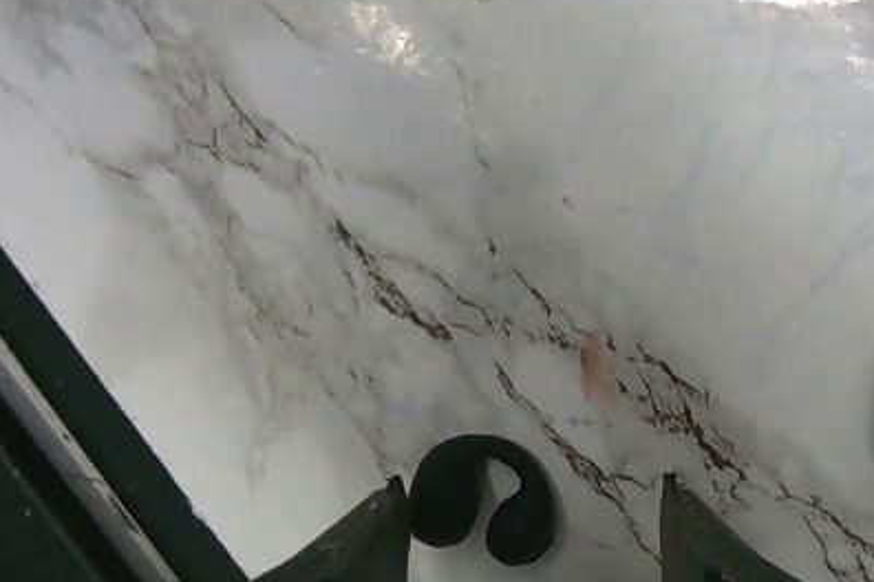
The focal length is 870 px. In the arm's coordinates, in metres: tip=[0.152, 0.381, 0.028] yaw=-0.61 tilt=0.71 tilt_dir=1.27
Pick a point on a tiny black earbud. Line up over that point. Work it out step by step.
Tiny black earbud: at (446, 486)
Spot straight below the gripper: (550, 493)
Error right in the image ≈ -0.020 m
Error up in the image ≈ 0.001 m
Image right, in the arm's axes = (cos(yaw), sin(yaw)) = (cos(-0.61), sin(-0.61)) = (0.820, -0.573)
Image up, in the arm's axes = (-sin(yaw), cos(yaw)) = (0.573, 0.820)
Move = error right × image right + error up × image up = -0.020 × (0.820, -0.573) + 0.001 × (0.573, 0.820) = (-0.016, 0.012) m
Target = tip + move = (0.152, 0.381) + (-0.016, 0.012) = (0.136, 0.393) m
Length of the move = √((-0.016)² + 0.012²) = 0.02000 m
Lined up already (within 0.02 m)? 0.02000 ≥ 0.02, so no
